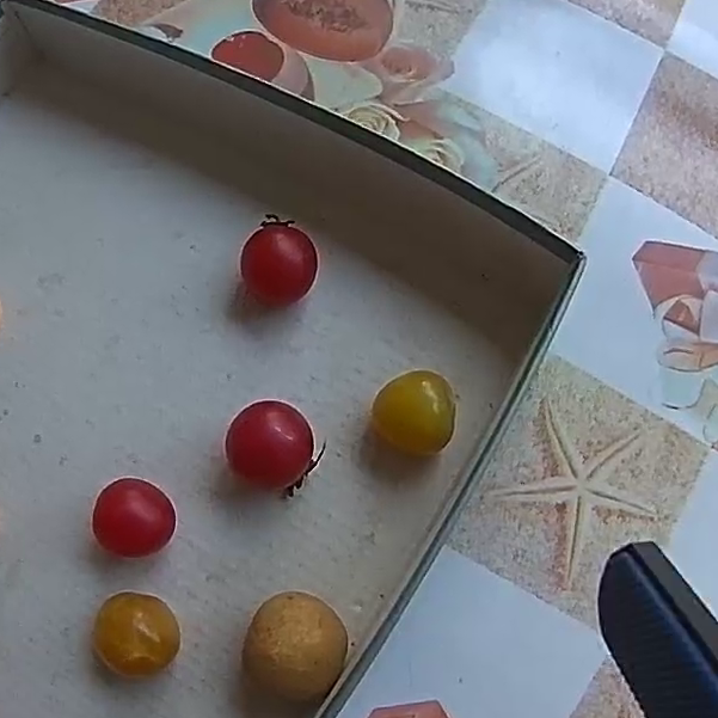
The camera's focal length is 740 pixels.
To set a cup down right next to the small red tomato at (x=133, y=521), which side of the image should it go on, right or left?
Left
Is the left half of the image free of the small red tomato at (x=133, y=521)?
No
